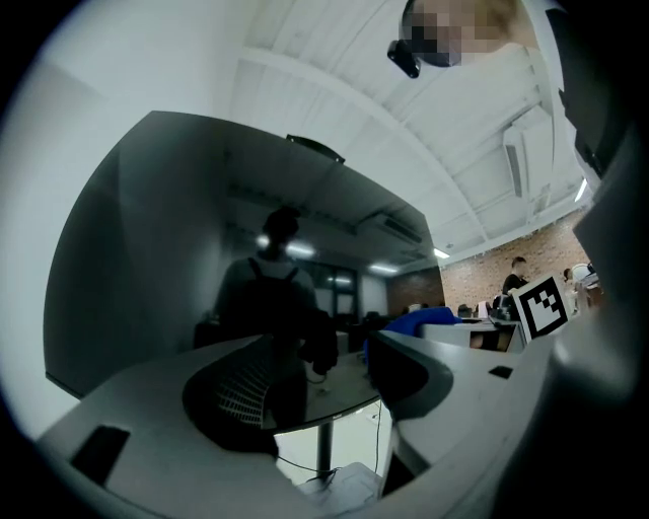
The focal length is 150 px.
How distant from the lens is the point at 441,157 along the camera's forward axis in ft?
4.648

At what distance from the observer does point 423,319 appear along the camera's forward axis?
0.578 feet

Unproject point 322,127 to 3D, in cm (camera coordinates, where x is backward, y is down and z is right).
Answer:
(-126.1, -130.7, -0.5)

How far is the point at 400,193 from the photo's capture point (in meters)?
2.103

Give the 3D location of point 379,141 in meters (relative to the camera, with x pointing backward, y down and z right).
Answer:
(-1.366, -1.255, 0.607)

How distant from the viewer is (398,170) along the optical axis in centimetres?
171.7

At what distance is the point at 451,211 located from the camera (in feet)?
7.669

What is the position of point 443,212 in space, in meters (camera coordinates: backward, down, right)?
(-2.398, -0.853, 2.267)

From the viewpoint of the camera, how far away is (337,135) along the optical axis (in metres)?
1.344

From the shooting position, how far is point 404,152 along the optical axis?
4.772 ft

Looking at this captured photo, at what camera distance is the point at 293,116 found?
1.142 meters

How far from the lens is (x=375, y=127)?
4.000ft
